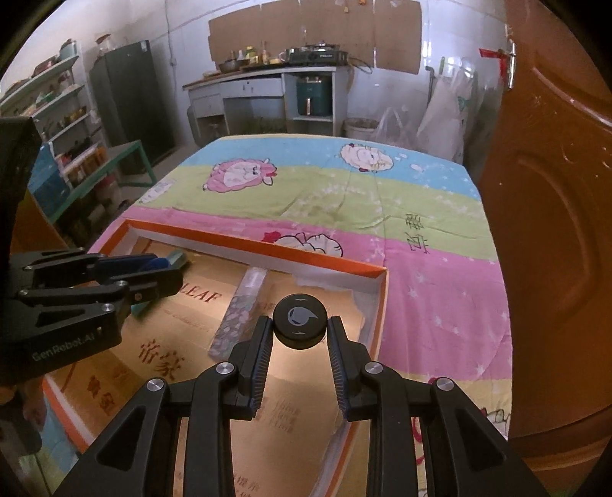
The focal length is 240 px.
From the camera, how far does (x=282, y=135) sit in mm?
433

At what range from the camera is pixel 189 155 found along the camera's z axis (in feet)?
6.729

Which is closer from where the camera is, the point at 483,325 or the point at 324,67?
the point at 483,325

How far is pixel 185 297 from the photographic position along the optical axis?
19.0 centimetres

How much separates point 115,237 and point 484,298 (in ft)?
1.340

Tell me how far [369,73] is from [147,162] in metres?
1.669

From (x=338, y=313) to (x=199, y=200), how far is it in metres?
0.245

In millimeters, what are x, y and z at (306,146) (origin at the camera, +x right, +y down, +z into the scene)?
(8, -205, 384)

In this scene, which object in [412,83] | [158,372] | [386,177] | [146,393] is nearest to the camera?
[146,393]

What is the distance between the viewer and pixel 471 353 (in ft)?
0.466

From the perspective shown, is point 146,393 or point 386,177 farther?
point 386,177

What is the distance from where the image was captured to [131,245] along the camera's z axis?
0.245 meters

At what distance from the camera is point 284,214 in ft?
0.846

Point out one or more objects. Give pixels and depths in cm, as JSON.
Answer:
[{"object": "box liner", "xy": [207, 302], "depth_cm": 18.6}]

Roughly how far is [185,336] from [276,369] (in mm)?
79

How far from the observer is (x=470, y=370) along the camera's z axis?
0.438ft

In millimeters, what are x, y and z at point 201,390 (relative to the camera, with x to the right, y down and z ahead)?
(-33, 43, 65)

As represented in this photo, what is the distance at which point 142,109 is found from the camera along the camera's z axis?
1644 millimetres
